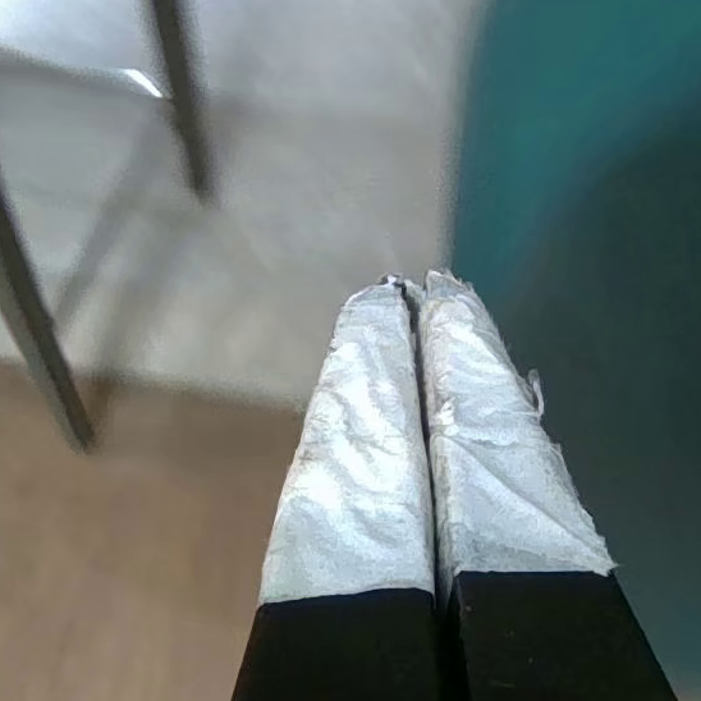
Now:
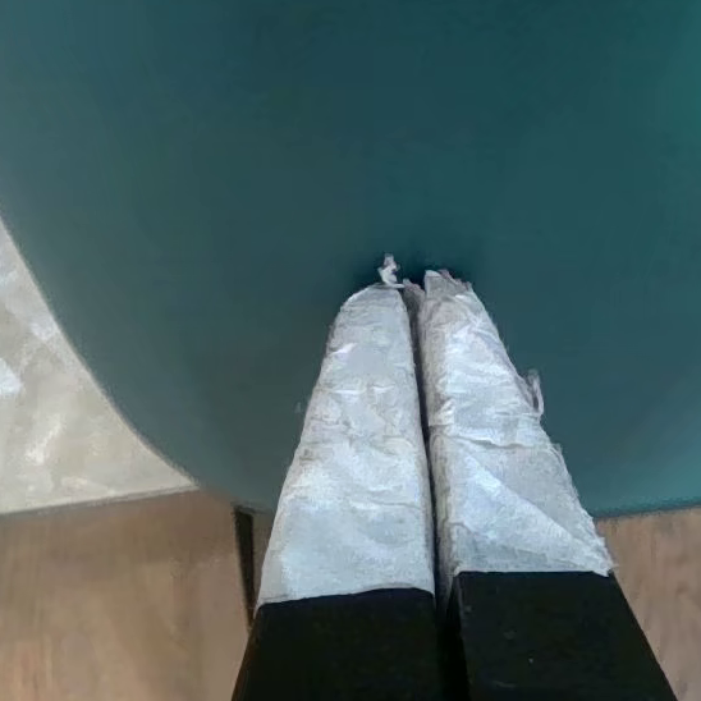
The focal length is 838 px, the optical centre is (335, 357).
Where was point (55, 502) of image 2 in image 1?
[240, 386]
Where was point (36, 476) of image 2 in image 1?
[229, 361]
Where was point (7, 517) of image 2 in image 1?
[197, 387]
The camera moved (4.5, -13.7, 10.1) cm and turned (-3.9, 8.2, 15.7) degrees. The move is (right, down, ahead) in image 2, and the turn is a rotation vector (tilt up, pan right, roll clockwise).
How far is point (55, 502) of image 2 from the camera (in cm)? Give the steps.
Same point in image 1: (240, 386)
Lens distortion: small
Corrected for the turn = (240, 386) rotated by (3.9, -8.2, -15.7) degrees = (121, 371)
Parallax in y = 371 − 502 = -131 px
Pixels from centre = 371 − 357 = 14 px
Depth = (focal length × move down − pixels from centre × move ahead) ÷ parallax = (838 × (-13.7) − 14 × 10.1) ÷ (-131) = (-11480.6 − 141.4) ÷ (-131) = -11622 ÷ (-131) = 88.7 cm
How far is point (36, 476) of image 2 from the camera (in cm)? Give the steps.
Same point in image 1: (229, 361)
Lens distortion: small
Corrected for the turn = (229, 361) rotated by (3.9, -8.2, -15.7) degrees = (103, 350)
Parallax in y = 350 − 476 = -126 px
Pixels from centre = 350 − 357 = -7 px
Depth = (focal length × move down − pixels from centre × move ahead) ÷ parallax = (838 × (-13.7) − (-7) × 10.1) ÷ (-126) = (-11480.6 − (-70.7)) ÷ (-126) = -11409.9 ÷ (-126) = 90.6 cm
